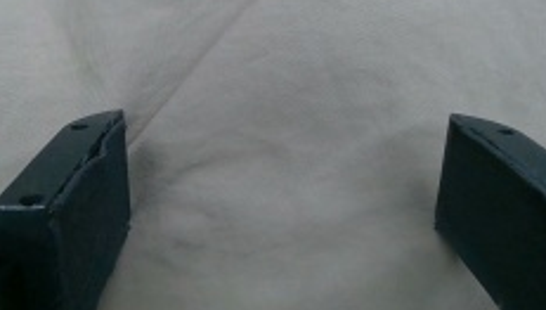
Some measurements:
Tell me how far into the scene the spot at pixel column 171, row 119 sits, measured from the camera.
[A] 0.059m [B] 0.031m [C] 0.114m
Answer: C
Please report the distance between the lens and the spot at pixel column 464, row 152.
[A] 0.408m [B] 0.087m [C] 0.188m
Answer: B
how far away is the spot at pixel column 464, row 152 from the spot at pixel column 317, row 15
[A] 0.055m [B] 0.092m
Answer: A
